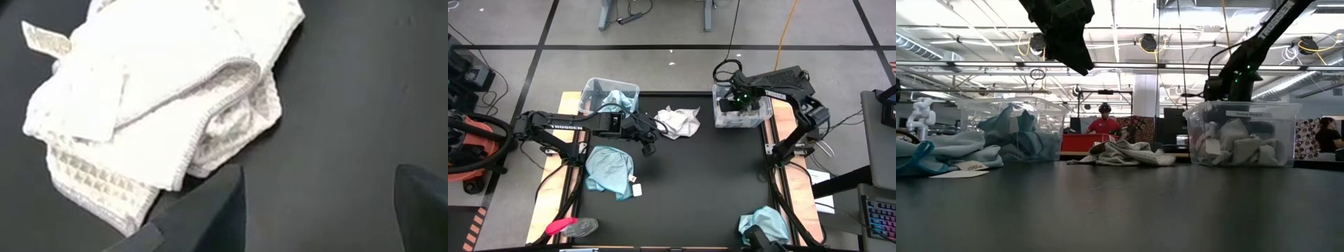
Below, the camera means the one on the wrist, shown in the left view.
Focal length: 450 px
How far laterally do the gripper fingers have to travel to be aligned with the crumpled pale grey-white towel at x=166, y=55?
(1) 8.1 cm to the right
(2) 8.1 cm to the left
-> 2
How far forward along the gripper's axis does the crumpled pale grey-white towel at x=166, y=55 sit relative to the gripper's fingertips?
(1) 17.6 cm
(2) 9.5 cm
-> 1
